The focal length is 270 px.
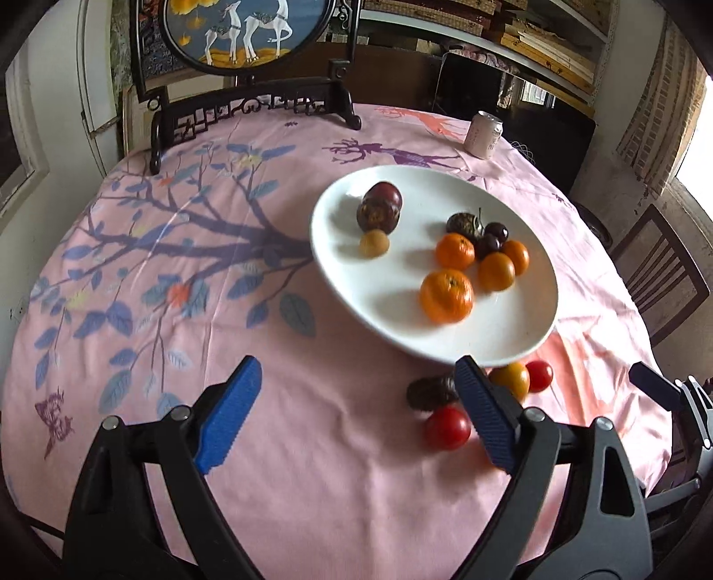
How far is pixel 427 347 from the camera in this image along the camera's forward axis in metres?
0.20

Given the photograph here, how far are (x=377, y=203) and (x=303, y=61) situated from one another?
1.06 metres

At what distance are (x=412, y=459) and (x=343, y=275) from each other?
14.9 cm

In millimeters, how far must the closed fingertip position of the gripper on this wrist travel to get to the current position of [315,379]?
68

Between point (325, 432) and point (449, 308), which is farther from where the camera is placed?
point (449, 308)

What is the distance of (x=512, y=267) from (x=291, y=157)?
31.6cm

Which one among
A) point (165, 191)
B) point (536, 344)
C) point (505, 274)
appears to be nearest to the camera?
point (536, 344)

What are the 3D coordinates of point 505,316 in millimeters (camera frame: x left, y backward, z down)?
(-140, -229, 31)

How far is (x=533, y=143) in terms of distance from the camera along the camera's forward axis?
4.809 ft

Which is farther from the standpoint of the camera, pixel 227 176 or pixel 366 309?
pixel 227 176

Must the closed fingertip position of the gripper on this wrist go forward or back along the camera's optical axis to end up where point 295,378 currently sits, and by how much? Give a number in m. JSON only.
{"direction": "forward", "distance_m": 0.050}

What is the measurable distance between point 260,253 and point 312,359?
115 mm

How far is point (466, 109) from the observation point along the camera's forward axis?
2.16 m

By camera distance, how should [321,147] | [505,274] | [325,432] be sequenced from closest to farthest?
[325,432], [505,274], [321,147]

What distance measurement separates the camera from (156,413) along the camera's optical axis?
142 mm

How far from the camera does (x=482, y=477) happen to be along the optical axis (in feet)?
0.48

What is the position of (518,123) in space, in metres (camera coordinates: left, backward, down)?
(-1.379, -1.734, -1.354)

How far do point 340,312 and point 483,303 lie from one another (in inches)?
5.22

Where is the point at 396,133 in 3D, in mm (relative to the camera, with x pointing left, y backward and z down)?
(-79, -475, -292)

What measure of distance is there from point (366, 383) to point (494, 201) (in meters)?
0.27

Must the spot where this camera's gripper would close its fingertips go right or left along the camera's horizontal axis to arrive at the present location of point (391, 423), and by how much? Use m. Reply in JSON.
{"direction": "right", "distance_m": 0.024}

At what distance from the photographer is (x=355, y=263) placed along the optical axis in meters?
0.24

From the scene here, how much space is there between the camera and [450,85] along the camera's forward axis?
218.5 cm

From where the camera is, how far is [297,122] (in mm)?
455

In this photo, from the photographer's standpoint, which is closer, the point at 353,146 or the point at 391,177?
the point at 391,177

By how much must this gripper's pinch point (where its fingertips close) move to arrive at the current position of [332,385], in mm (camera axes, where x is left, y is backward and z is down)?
(17, -51, 37)

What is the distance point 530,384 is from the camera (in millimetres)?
178
